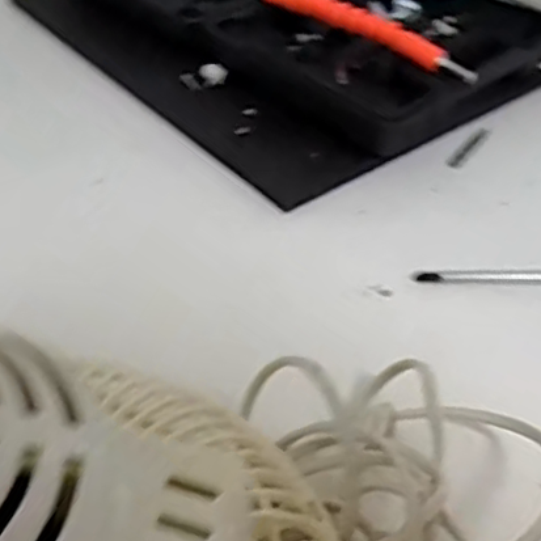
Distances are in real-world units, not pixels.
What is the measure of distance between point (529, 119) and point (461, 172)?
7.4 centimetres

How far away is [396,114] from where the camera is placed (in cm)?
46.9

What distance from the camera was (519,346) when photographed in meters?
0.386

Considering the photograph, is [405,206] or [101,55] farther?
[101,55]

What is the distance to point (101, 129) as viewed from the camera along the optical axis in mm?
481

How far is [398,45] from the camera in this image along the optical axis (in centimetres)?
49.2

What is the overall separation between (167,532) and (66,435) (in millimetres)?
29

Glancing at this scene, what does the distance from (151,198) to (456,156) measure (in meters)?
0.184

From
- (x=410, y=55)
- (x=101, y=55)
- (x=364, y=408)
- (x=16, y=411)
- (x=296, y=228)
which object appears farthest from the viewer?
(x=101, y=55)

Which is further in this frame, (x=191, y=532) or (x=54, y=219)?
(x=54, y=219)

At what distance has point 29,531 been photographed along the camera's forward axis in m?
0.142

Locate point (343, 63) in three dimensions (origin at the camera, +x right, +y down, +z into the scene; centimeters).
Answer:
(4.6, -13.1, 49.8)

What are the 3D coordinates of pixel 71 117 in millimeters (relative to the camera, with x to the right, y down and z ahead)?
(-124, -96, 494)

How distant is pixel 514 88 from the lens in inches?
21.44

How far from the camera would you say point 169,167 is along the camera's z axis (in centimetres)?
46.0

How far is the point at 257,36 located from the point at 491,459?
32.3cm

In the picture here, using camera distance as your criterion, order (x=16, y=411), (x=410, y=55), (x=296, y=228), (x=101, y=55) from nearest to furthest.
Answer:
(x=16, y=411) → (x=296, y=228) → (x=410, y=55) → (x=101, y=55)

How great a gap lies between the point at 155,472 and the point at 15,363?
0.038 metres

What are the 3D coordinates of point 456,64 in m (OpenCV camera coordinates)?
(0.112, -0.124, 0.474)

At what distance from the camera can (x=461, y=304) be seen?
395 millimetres

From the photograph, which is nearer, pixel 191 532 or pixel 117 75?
pixel 191 532

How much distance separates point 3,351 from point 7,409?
0.054ft

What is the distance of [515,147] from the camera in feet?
1.583
